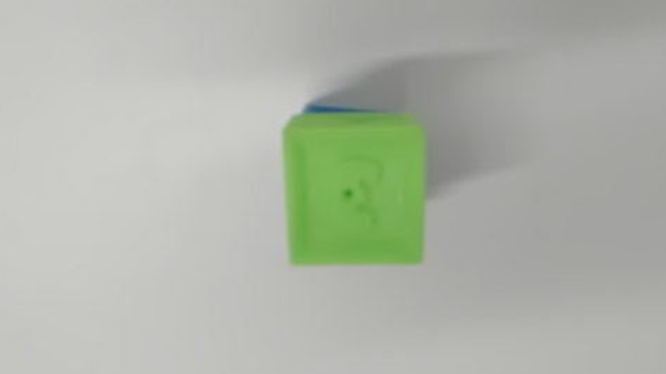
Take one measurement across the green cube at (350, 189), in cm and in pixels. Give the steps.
Real span: about 5.4 cm
Edge pixels: (286, 189), (425, 189)
Apparent span = 425 - 286 = 139 px
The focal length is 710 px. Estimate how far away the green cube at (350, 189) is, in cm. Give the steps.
Depth = focal length * real span / apparent span = 710 * 5.4 / 139 = 27.6 cm
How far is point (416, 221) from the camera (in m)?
0.279
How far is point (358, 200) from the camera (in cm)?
27.9
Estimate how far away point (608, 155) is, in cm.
37.2
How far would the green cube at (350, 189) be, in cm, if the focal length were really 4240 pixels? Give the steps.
Depth = focal length * real span / apparent span = 4240 * 5.4 / 139 = 164.7 cm
